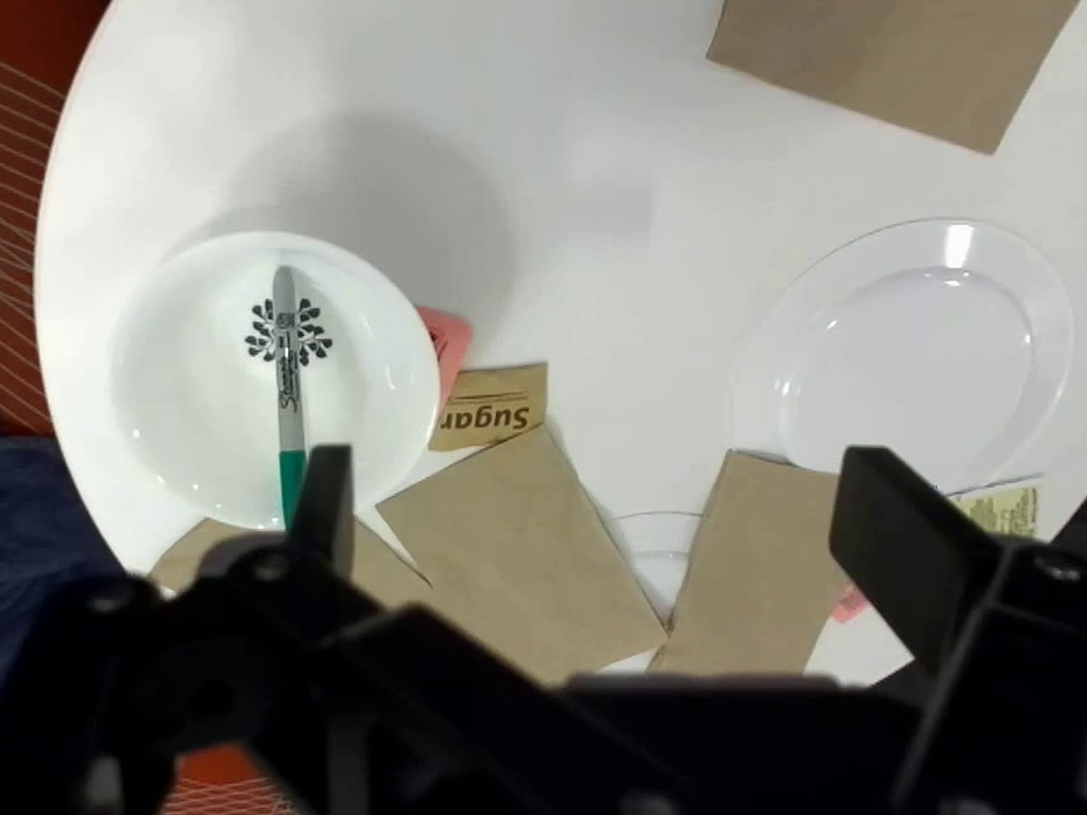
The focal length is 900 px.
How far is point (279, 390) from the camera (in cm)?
44.2
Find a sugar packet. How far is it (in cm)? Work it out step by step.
Pixel: (495, 407)
Edge pixels: (484, 369), (491, 445)
Span in pixels = sqrt((491 - 484)^2 + (445 - 369)^2) = 76 px
Actual span ≈ 4.3 cm
Distance from the camera = focal length * actual span / span in pixels = 900 * 4.3 / 76 = 50.9 cm
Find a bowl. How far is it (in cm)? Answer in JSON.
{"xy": [185, 386], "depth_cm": 44.0}
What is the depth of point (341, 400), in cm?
46.9
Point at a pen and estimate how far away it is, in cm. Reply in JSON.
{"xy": [288, 386], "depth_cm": 44.2}
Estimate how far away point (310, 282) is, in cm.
44.2
